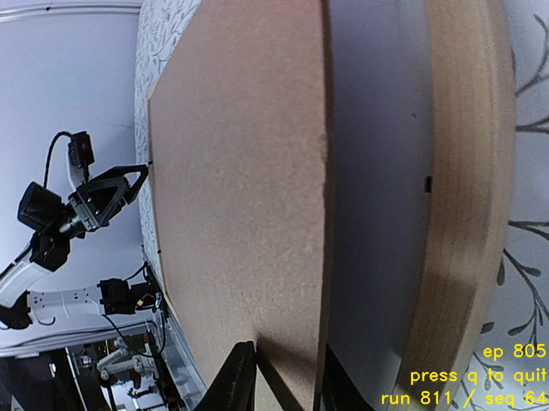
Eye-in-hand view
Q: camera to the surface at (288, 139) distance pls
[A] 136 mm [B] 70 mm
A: [B] 70 mm
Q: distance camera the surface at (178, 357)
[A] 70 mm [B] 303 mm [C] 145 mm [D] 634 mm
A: [D] 634 mm
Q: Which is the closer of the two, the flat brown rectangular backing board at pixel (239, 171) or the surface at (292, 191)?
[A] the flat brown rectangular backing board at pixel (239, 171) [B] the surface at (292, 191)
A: [B] the surface at (292, 191)
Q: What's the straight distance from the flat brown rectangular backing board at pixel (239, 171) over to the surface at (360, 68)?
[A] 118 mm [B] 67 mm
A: [B] 67 mm
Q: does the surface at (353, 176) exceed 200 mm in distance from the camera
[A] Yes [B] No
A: [B] No
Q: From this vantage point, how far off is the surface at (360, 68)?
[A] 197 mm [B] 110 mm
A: [B] 110 mm
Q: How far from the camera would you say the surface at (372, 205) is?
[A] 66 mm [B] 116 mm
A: [B] 116 mm
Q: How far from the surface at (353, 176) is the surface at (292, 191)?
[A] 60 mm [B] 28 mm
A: [A] 60 mm
